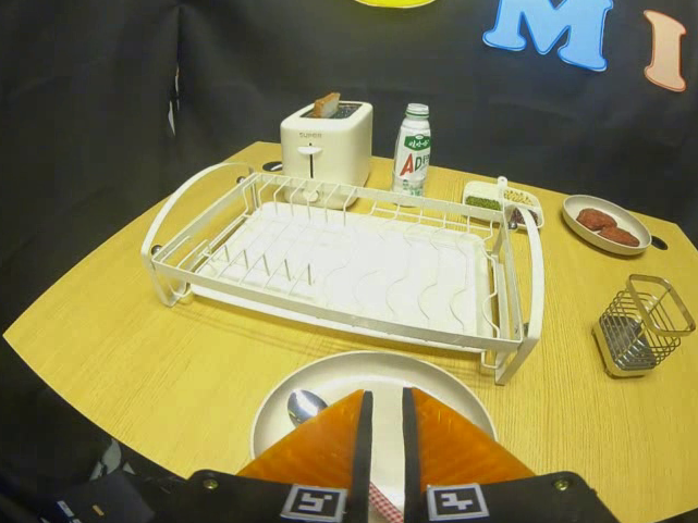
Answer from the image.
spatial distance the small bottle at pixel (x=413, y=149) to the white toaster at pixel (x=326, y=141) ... 0.137 metres.
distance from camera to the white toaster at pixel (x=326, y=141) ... 0.506 metres.
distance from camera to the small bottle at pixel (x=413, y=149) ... 0.527 metres.
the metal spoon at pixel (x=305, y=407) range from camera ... 0.256 metres.
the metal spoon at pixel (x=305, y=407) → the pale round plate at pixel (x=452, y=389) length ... 0.127 metres.
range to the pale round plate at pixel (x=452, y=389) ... 0.284 metres.
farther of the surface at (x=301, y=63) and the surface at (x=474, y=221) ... The surface at (x=301, y=63).
